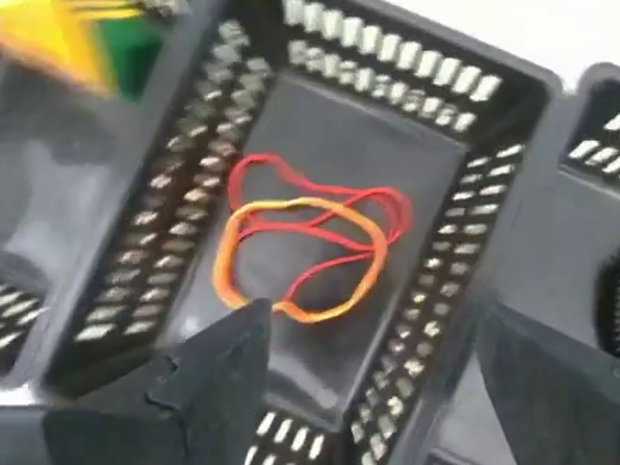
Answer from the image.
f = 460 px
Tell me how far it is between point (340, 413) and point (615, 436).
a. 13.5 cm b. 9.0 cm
a
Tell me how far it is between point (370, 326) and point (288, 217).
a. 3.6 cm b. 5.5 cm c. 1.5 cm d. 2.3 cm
b
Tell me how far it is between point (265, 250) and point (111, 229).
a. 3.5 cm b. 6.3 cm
b
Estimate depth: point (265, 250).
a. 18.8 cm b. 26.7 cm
a
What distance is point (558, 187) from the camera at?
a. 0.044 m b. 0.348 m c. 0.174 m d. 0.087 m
c
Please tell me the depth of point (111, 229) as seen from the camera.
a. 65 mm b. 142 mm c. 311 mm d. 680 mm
b
